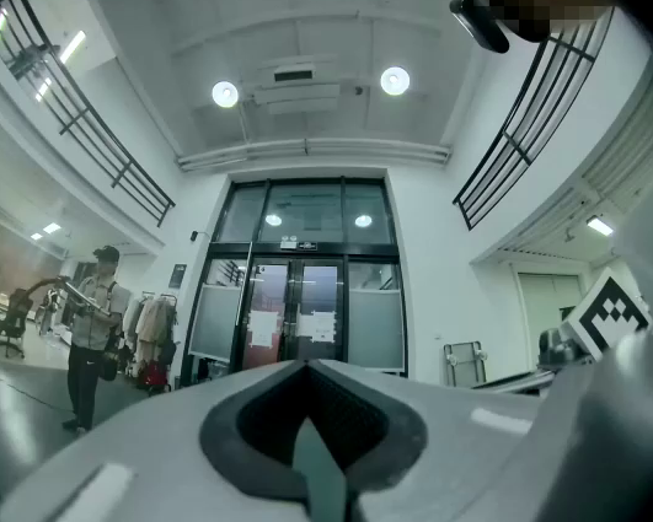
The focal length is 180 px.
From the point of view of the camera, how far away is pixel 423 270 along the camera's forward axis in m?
2.605

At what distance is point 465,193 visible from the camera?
298.1 cm

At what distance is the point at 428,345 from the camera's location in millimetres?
2172

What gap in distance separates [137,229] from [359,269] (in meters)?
3.807

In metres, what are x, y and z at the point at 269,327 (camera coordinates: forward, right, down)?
(2.521, -0.814, 0.979)

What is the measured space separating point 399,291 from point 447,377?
1373 mm

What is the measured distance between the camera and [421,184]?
3337 millimetres

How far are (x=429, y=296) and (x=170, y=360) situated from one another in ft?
12.078

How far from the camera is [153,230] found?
7.932ft

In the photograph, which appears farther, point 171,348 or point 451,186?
point 451,186

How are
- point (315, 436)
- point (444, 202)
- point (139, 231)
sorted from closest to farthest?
point (315, 436)
point (139, 231)
point (444, 202)

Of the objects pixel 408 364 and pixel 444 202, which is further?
pixel 444 202

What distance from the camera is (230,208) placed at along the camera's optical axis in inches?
137.39

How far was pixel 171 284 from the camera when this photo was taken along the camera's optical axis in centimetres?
242.1

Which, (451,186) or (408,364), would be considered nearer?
(408,364)

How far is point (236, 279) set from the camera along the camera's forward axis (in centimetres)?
285.2

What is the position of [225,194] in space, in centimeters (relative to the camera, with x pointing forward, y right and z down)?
(344.9, -210.7, -143.9)

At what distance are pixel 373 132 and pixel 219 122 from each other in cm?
349.1

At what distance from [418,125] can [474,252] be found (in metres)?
3.059

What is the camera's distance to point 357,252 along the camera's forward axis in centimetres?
296.9

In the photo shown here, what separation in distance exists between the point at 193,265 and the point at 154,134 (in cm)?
290.2

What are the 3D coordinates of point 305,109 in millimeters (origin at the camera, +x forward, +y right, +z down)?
(2885, -311, -2826)

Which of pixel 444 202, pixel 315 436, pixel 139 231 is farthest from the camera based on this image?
pixel 444 202
